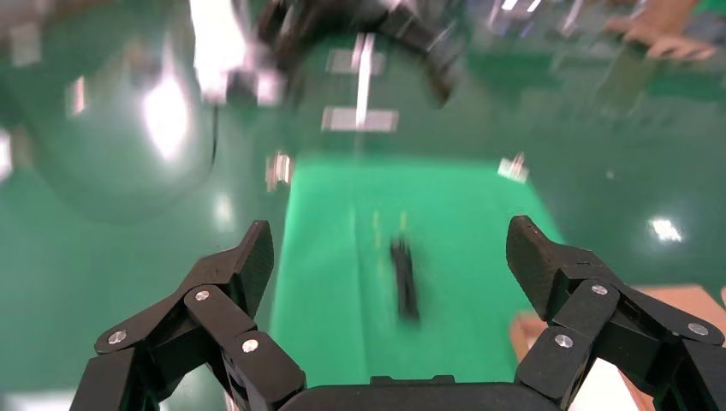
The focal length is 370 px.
> Along the viewing direction, how far away is the point at 406,291, in meters?
Around 0.634 meters.
> What depth would a depth sensor at the camera report for the point at 288,385, in meters?
Around 0.072 meters.
> Distance, the point at 554,382 to the point at 406,291, in meters?
Around 0.576 meters.
> Does the gap between the lens and the point at 400,301 exceed 0.83 meters? (yes/no)
No.
> Estimate the camera's range to the point at 554,382. (Unit: meters)
Around 0.070 meters.
> is the camera less than 0.05 meters away from the point at 213,270
(yes/no)
No.
